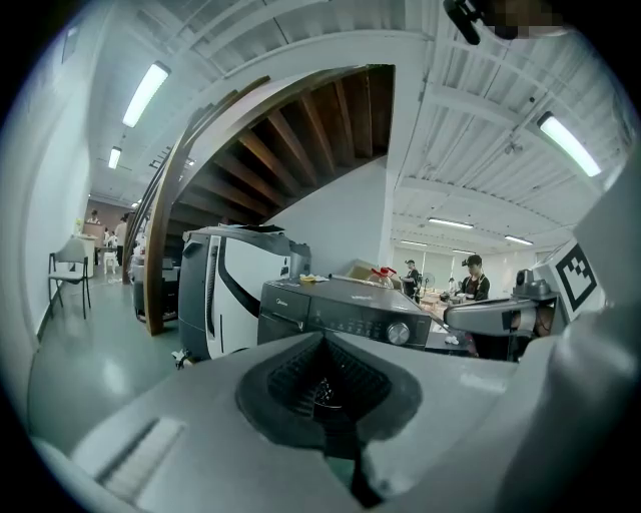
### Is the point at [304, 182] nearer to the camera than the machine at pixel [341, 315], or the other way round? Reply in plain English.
Going with the machine at pixel [341, 315].

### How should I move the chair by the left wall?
Grip it firmly by its backrest or seat, lift its legs clear of the floor, and set it down gently.

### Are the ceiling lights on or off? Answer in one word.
On

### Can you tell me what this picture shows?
A fisheye view past a gripper shows a white-walled workspace with a dark appliance that has a round knob, a wooden staircase overhead, a chair on the left and people working in the background.

